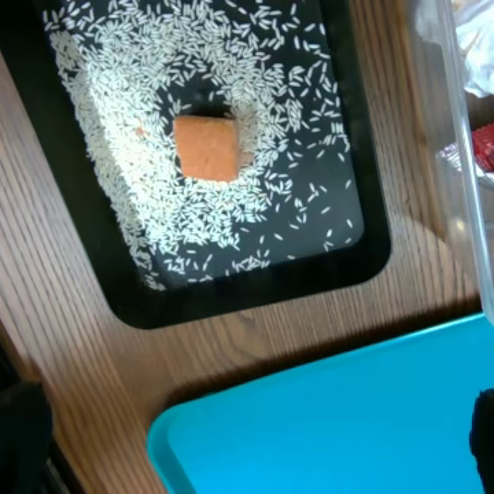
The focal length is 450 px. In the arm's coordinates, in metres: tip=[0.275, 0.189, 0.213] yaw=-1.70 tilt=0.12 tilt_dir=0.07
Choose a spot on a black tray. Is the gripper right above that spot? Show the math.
Black tray: at (148, 309)
Where the gripper would land: (269, 191)
Gap right in the picture ≈ -0.082 m
Gap up in the picture ≈ -0.082 m
Picture right, in the arm's axes = (cos(yaw), sin(yaw)) = (cos(-1.70), sin(-1.70)) = (-0.129, -0.992)
Picture up, in the arm's axes = (-sin(yaw), cos(yaw)) = (0.992, -0.129)
Move = gap right · picture right + gap up · picture up = -0.082 · (-0.129, -0.992) + (-0.082) · (0.992, -0.129) = (-0.071, 0.092) m
Target = tip + move = (0.275, 0.189) + (-0.071, 0.092) = (0.204, 0.281) m
Distance to move = √((-0.071)² + 0.092²) = 0.116 m
Lined up (within 0.02 m)? 0.116 ≥ 0.02, so no
